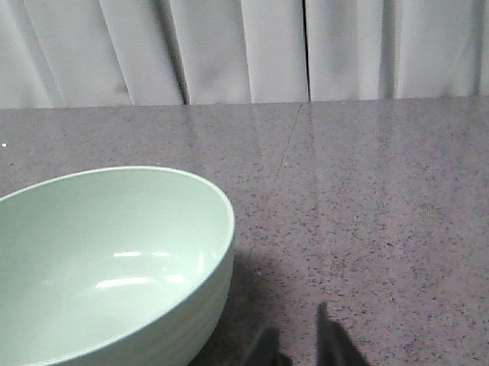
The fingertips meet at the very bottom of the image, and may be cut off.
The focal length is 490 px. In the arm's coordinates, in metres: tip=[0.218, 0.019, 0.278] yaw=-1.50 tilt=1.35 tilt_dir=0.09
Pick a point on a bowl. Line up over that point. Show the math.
Bowl: pixel (87, 288)
Going straight down, the gripper lands: below the image
Error right in the image ≈ -0.180 m
Error up in the image ≈ 0.216 m
Image right, in the arm's axes = (cos(yaw), sin(yaw)) = (cos(-1.50), sin(-1.50)) = (0.071, -0.997)
Image up, in the arm's axes = (-sin(yaw), cos(yaw)) = (0.997, 0.071)
Move = error right × image right + error up × image up = -0.180 × (0.071, -0.997) + 0.216 × (0.997, 0.071) = (0.203, 0.195) m
New position = tip + move = (0.218, 0.019) + (0.203, 0.195) = (0.421, 0.214) m
Length of the move = √(0.203² + 0.195²) = 0.281 m
Lined up before the move (within 0.02 m)? 0.281 ≥ 0.02, so no
